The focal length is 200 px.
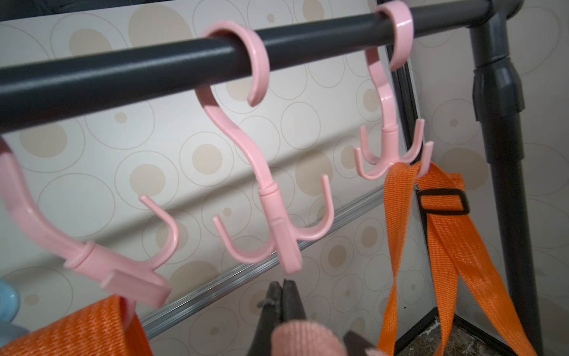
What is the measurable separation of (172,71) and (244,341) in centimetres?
55.0

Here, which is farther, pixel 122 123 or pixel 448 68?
pixel 448 68

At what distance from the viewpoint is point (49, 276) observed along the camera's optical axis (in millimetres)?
330

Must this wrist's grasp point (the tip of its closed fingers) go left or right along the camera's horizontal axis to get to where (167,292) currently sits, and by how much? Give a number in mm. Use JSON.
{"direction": "left", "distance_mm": 63}

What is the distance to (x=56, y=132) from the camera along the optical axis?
12.70 inches

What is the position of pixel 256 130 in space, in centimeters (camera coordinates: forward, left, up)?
(43.4, 5.6, 9.7)

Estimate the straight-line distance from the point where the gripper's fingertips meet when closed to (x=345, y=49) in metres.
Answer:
0.13

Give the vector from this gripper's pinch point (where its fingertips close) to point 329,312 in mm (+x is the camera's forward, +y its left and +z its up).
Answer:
(444, -130, -293)

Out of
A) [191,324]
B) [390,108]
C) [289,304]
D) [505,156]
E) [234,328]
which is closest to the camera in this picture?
[289,304]

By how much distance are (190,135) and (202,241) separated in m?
0.20

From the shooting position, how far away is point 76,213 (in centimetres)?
33.7

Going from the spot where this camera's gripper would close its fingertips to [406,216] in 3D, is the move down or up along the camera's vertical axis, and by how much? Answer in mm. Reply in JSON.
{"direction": "up", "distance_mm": 24}

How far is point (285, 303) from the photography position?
0.249ft

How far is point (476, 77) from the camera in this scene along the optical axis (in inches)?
7.79

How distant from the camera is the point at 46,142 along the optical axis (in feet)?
1.05

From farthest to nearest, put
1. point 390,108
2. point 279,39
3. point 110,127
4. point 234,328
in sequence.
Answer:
point 234,328 → point 110,127 → point 390,108 → point 279,39

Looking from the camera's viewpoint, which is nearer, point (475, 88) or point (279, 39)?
point (279, 39)

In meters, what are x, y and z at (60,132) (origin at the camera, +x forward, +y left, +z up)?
(0.324, 0.362, 0.070)

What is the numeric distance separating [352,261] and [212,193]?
41.3 cm

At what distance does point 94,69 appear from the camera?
0.07 meters

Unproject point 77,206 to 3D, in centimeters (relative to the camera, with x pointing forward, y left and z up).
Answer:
(33.7, 34.8, -4.6)

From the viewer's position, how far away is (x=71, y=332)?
0.293 feet

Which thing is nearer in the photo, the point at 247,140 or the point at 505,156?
the point at 247,140

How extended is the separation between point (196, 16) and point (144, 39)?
0.343 feet

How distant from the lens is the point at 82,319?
0.09 m

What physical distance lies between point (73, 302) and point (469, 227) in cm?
56.9

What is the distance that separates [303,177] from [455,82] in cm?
40.1
